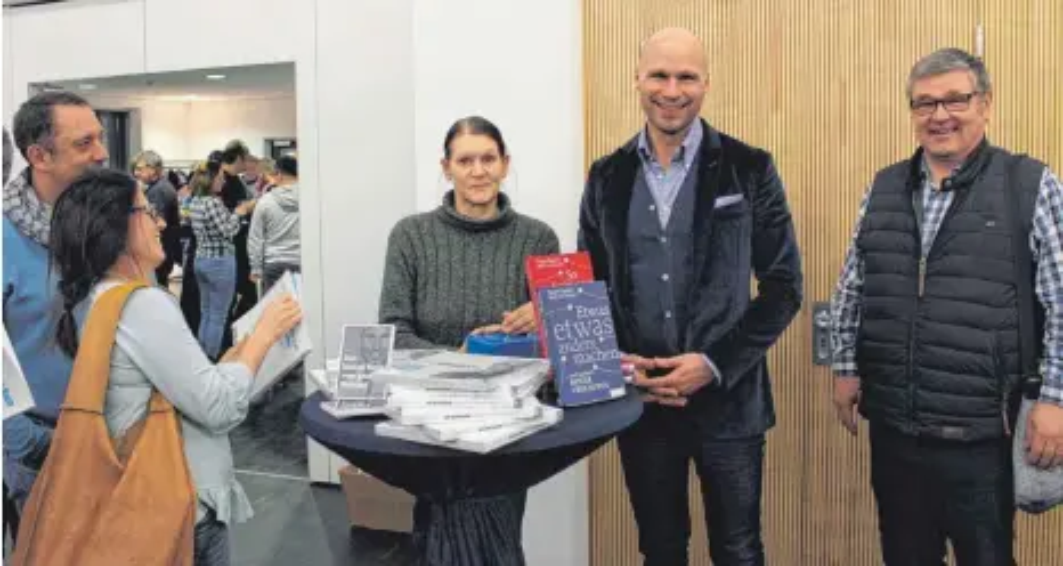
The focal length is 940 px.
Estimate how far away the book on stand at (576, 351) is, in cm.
193.1
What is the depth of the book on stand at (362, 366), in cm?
188.4
